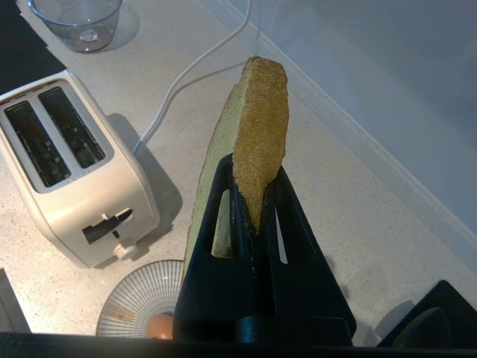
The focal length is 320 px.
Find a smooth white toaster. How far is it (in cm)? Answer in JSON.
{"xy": [80, 179], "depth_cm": 35.6}
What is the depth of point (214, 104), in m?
0.636
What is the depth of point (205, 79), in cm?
66.6
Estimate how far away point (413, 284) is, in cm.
50.6
